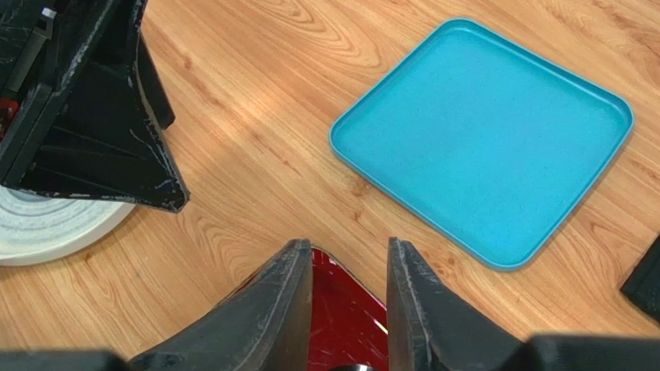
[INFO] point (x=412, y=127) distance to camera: 464 mm
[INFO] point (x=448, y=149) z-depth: 451 mm
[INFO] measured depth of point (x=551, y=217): 412 mm
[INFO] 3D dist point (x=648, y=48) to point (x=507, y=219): 221 mm
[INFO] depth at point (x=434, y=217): 422 mm
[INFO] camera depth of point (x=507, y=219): 414 mm
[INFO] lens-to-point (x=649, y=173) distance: 427 mm
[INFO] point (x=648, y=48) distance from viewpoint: 489 mm
